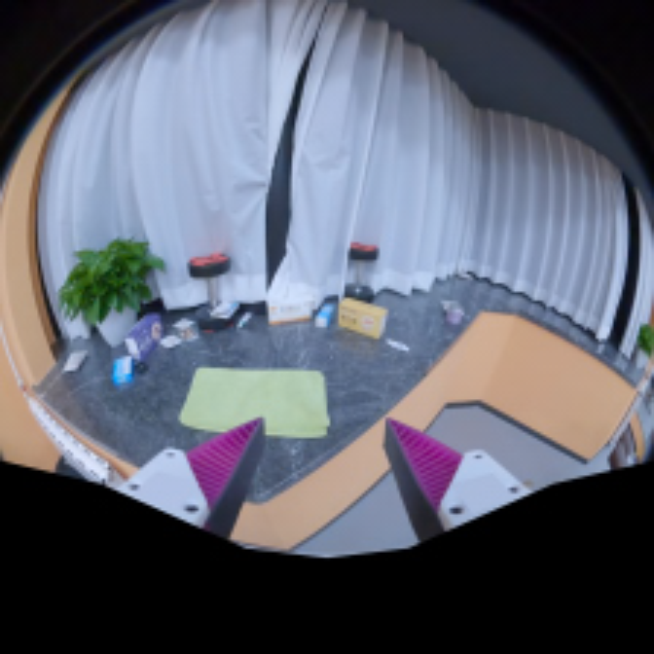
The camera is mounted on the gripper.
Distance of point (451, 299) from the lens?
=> 1342 millimetres.
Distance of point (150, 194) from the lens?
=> 616 millimetres.
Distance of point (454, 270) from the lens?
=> 1703 millimetres.
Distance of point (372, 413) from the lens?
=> 615 millimetres.
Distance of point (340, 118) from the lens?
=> 676 millimetres.
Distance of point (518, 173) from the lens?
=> 1233 millimetres.
